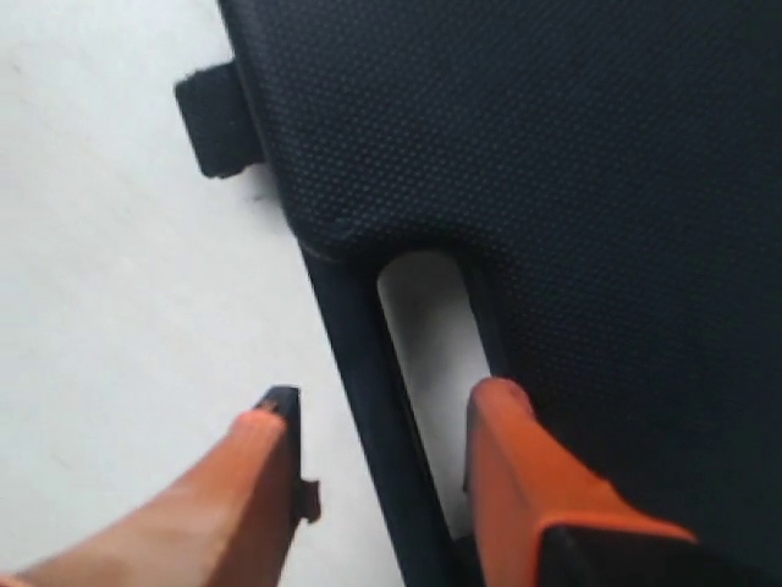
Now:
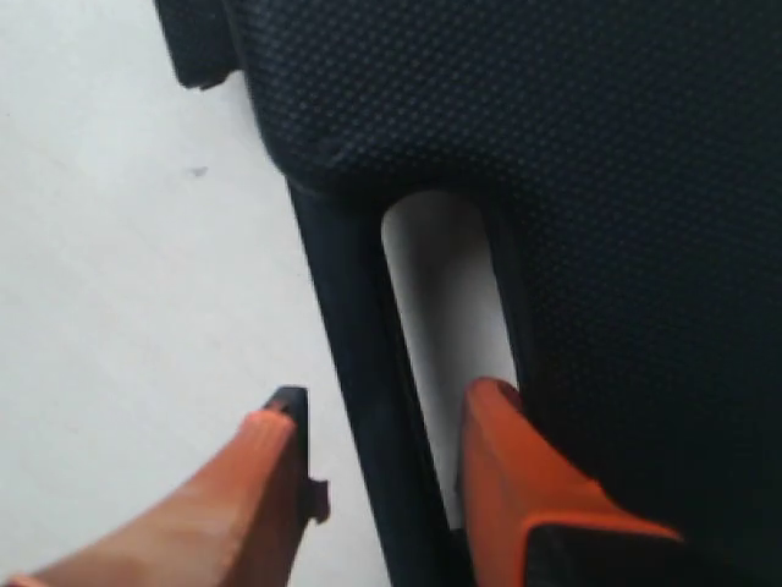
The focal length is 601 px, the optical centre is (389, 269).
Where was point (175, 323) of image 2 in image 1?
[215, 328]
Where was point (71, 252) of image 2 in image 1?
[126, 259]
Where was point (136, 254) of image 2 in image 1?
[186, 265]
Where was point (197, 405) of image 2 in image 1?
[227, 405]
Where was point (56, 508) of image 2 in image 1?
[80, 499]
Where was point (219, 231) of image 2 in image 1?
[264, 249]
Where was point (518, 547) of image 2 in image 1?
on the gripper
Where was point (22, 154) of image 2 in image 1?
[92, 170]
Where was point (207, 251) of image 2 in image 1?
[251, 265]
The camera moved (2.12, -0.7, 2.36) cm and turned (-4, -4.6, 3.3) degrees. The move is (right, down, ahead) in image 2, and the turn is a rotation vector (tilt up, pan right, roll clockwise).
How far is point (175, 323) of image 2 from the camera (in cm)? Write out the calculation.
Match in image 1: (215, 328)
Lens distortion: small
Without the rotation = (215, 328) rotated by (4, 4.6, -3.3) degrees = (269, 293)
Disparity in x = 269 - 175 = 94 px
Pixels from centre = 269 - 389 = -120 px
Depth = (focal length * move right - pixels from centre * move ahead) / disparity = (601 * 2.12 - (-120) * 2.36) / 94 = (1274.12 - (-283.2)) / 94 = 1557.32 / 94 = 16.6 cm
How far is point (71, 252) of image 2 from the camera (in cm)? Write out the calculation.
Match in image 1: (126, 259)
Lens distortion: small
Without the rotation = (126, 259) rotated by (4, 4.6, -3.3) degrees = (180, 231)
Disparity in x = 180 - 71 = 109 px
Pixels from centre = 180 - 389 = -209 px
Depth = (focal length * move right - pixels from centre * move ahead) / disparity = (601 * 2.12 - (-209) * 2.36) / 109 = (1274.12 - (-493.24)) / 109 = 1767.36 / 109 = 16.2 cm
